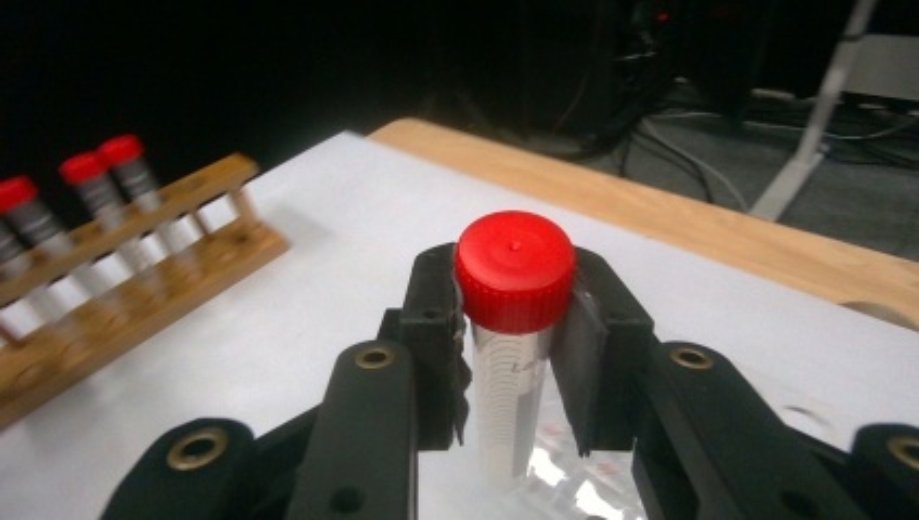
* **the red cap at (514,250) span across:** 1.7 cm
* **the wooden rack depth (from camera):** 33.2 cm
* **sensor-to-red cap at (514,250) distance:** 7.2 cm
